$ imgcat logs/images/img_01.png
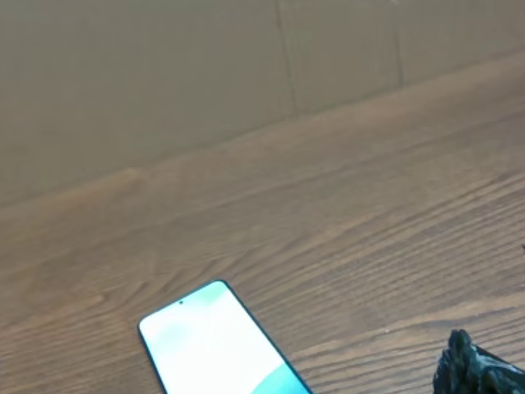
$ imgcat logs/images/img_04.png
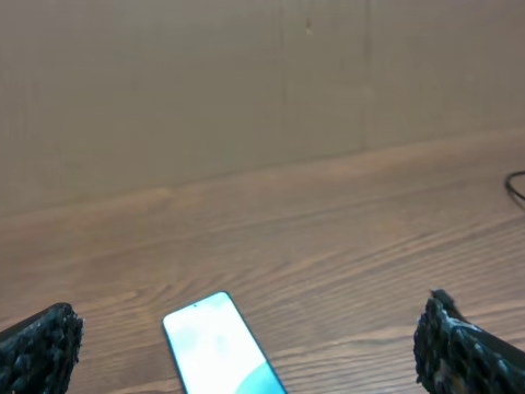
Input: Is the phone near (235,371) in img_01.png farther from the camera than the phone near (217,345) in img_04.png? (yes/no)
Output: No.
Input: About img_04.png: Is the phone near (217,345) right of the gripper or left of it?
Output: left
